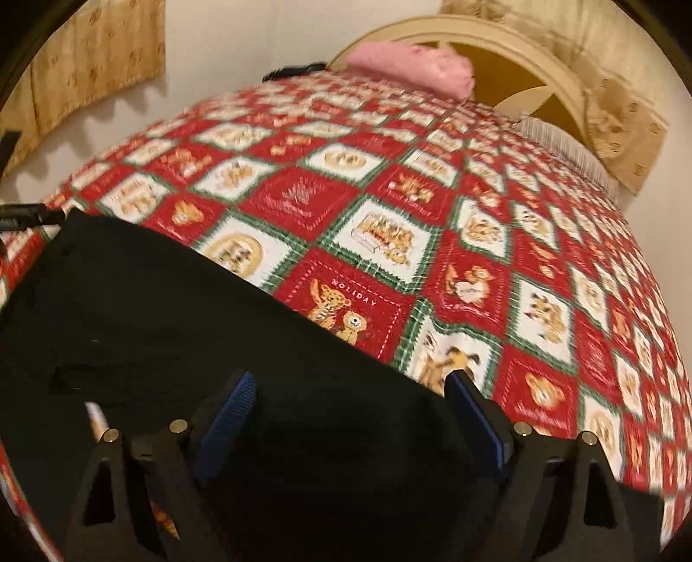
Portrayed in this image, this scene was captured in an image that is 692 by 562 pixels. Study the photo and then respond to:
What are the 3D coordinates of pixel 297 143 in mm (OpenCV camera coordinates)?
(-73, -219, 326)

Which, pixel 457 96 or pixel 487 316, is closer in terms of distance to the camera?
pixel 487 316

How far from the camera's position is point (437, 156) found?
38.2 centimetres

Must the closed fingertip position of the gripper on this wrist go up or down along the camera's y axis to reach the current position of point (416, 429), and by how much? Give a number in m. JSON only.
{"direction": "down", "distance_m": 0.038}

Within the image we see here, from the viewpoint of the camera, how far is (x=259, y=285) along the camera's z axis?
0.624 feet

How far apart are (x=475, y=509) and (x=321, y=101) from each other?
2.475 ft

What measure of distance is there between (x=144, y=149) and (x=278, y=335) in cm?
47.8

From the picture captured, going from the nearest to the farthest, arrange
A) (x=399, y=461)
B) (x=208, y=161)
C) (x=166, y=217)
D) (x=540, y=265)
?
(x=399, y=461) → (x=166, y=217) → (x=540, y=265) → (x=208, y=161)

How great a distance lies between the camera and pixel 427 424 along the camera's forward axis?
0.136m

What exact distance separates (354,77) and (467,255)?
1.094 metres

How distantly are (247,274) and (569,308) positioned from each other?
32.8 cm

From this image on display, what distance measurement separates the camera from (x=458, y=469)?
118mm

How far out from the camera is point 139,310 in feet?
0.498

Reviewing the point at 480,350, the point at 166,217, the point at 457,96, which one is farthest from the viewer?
the point at 457,96

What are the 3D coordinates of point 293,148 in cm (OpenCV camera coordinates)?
(-7.5, -20.5, 31.7)

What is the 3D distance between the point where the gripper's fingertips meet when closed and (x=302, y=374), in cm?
3.4

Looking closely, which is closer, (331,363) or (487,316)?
(331,363)

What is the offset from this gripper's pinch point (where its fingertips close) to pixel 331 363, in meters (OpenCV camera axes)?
(-0.012, 0.002, 0.023)

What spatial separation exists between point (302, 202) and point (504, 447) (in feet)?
0.820

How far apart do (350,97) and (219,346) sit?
74.2 cm

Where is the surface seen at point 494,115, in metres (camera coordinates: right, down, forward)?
(0.678, -0.854, 0.886)

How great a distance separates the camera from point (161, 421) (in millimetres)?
113

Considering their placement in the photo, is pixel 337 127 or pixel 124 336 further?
pixel 337 127

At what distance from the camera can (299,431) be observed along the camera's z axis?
127 mm

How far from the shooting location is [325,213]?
242 mm

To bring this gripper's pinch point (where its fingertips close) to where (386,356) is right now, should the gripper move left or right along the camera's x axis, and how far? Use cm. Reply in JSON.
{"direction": "right", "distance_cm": 2.4}

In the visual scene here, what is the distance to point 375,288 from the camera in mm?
204
